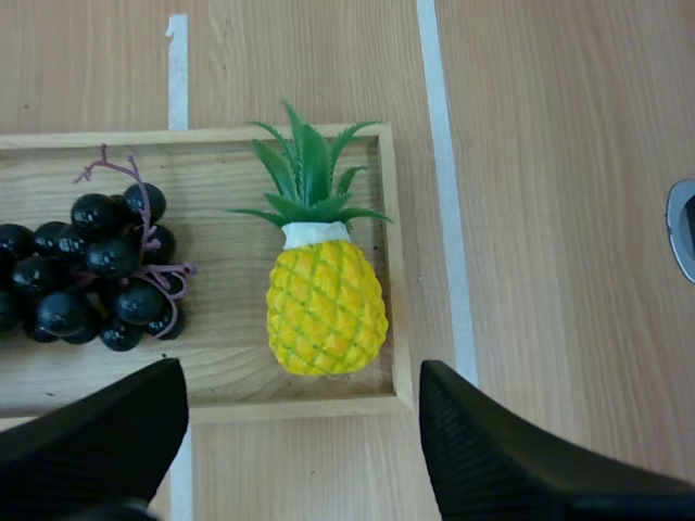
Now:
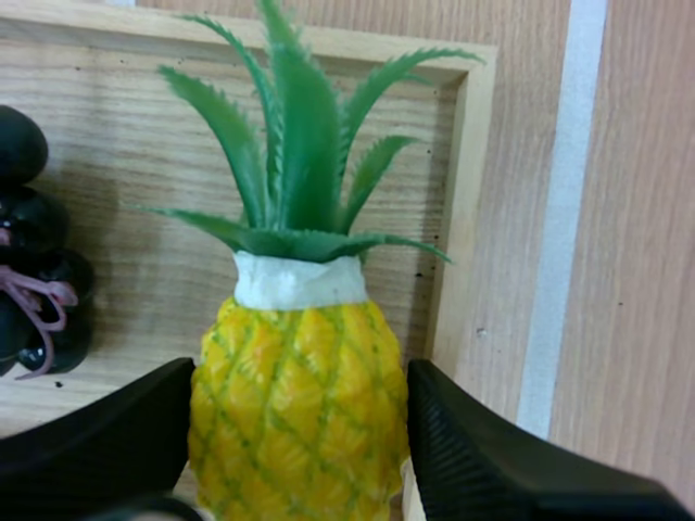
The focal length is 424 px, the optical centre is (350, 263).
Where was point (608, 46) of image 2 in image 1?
[452, 114]
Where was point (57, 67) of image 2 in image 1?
[150, 167]
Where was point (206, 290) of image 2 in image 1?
[252, 278]
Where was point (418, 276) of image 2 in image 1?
[375, 248]
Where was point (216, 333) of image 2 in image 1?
[279, 264]
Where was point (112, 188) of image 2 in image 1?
[188, 229]
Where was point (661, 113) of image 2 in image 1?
[488, 143]
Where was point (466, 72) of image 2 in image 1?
[377, 135]
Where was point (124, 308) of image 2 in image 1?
[202, 299]
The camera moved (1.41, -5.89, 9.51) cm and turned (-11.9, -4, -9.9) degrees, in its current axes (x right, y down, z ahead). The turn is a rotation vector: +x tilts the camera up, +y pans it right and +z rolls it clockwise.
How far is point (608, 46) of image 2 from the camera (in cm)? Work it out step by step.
Same point in image 1: (452, 114)
Lens distortion: small
Without the rotation = (452, 114) rotated by (11.9, 4, 9.9) degrees = (531, 27)
Parallax in x = 531 - 608 = -77 px
Pixels from centre = 531 - 350 = 181 px
Depth = (focal length · move right - pixels from centre · move ahead) / parallax = (424 · 1.41 - 181 · 9.51) / (-77) = (597.84 - 1721.31) / (-77) = -1123.47 / (-77) = 14.6 cm
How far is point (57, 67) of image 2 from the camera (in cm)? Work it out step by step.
Same point in image 1: (150, 167)
Lens distortion: small
Without the rotation = (150, 167) rotated by (11.9, 4, 9.9) degrees = (199, 40)
Parallax in x = 199 - 57 = 142 px
Pixels from centre = 199 - 350 = -151 px
Depth = (focal length · move right - pixels from centre · move ahead) / parallax = (424 · 1.41 - (-151) · 9.51) / 142 = (597.84 - (-1436.01)) / 142 = 2033.85 / 142 = 14.3 cm
